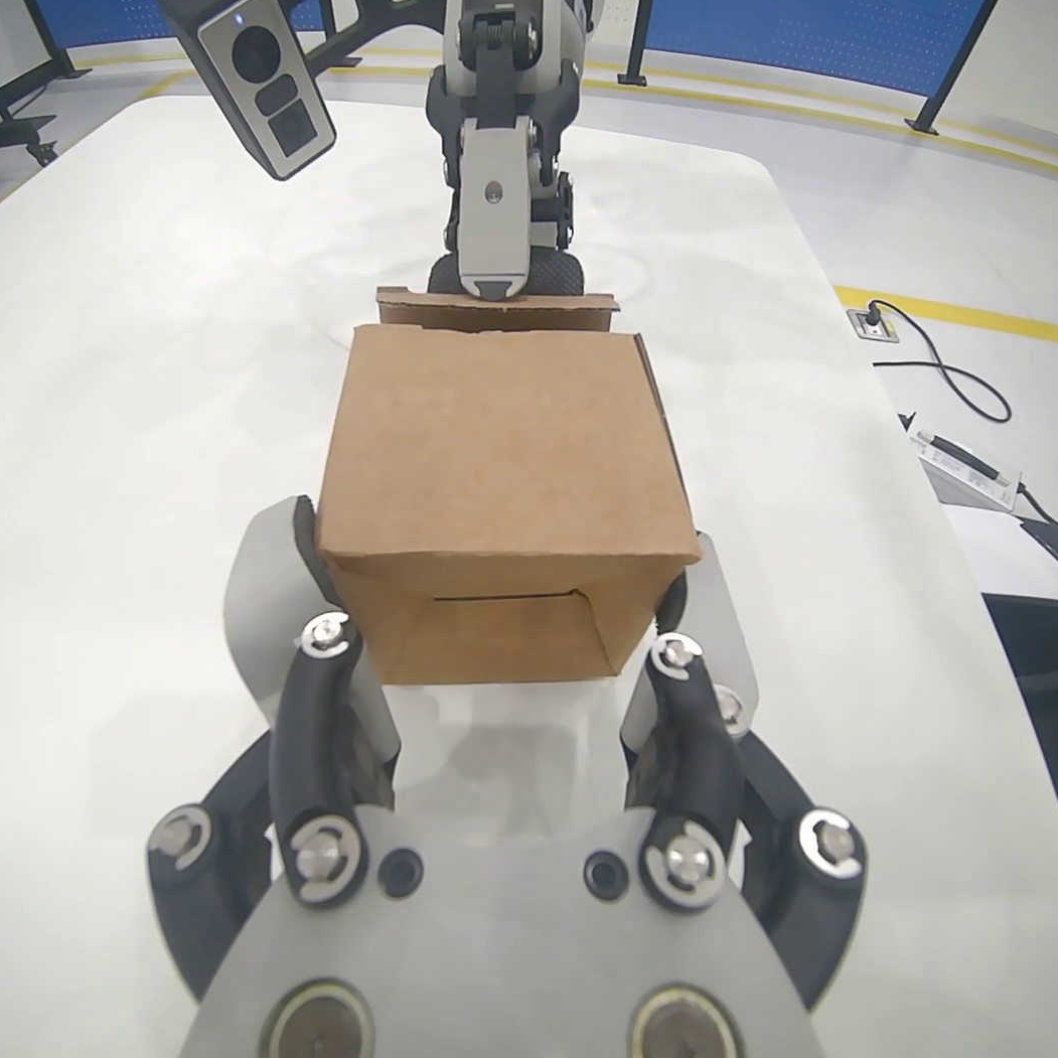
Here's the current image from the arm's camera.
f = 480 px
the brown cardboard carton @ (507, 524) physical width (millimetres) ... 79
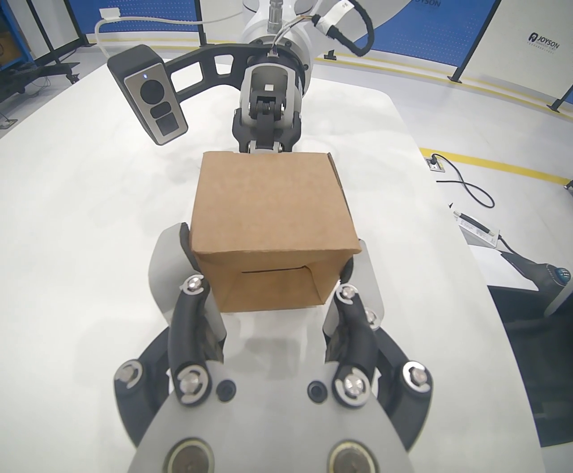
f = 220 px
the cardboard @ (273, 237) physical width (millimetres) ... 78
